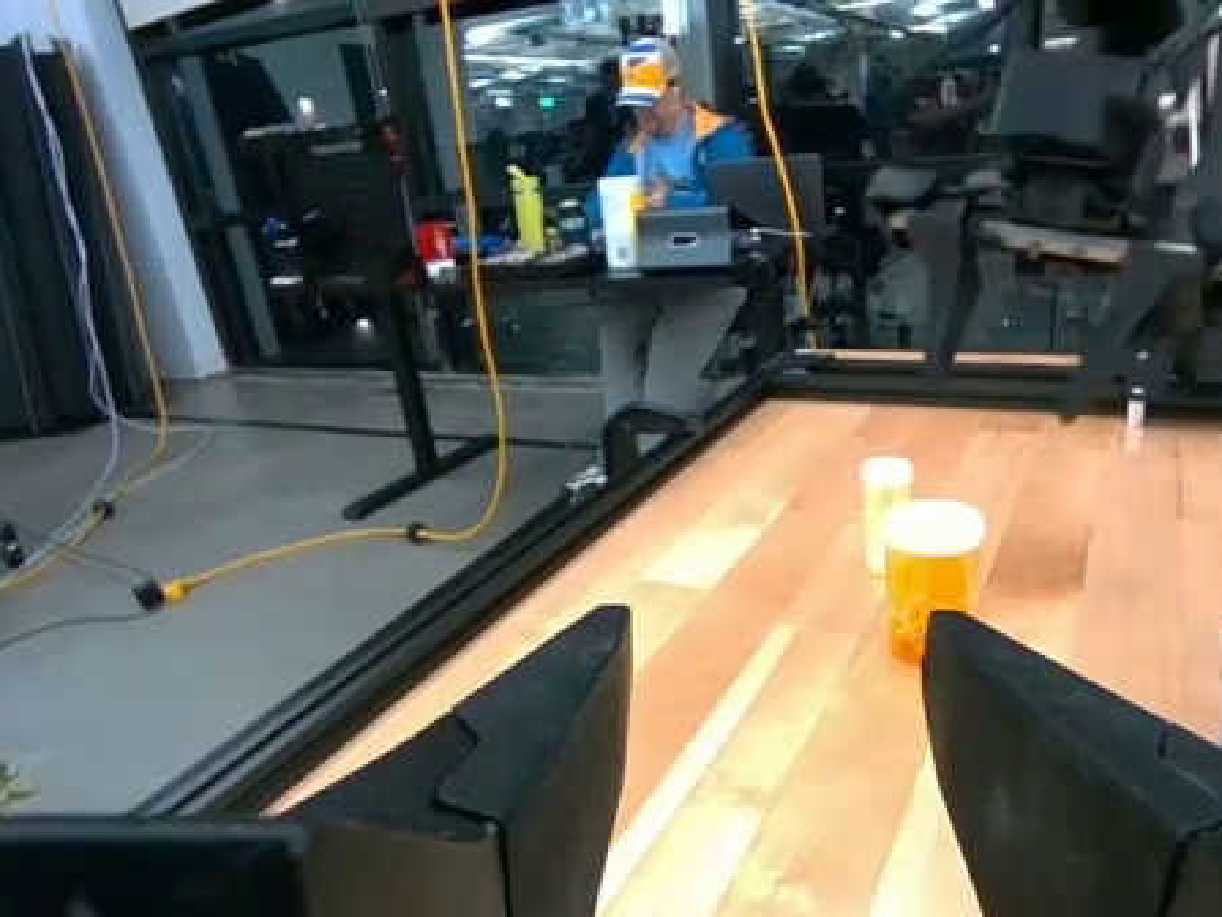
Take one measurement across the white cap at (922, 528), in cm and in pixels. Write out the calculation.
Physical span ≈ 4.3 cm
Endpoints: (885, 528), (986, 528)
Apparent span = 986 - 885 = 101 px
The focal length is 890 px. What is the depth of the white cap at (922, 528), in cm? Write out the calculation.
Distance = focal length · physical span / apparent span = 890 · 4.3 / 101 = 37.9 cm
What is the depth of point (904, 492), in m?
0.47
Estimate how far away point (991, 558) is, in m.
0.49
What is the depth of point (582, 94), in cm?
309.5
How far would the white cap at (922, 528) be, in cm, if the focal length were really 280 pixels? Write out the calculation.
Distance = focal length · physical span / apparent span = 280 · 4.3 / 101 = 11.9 cm
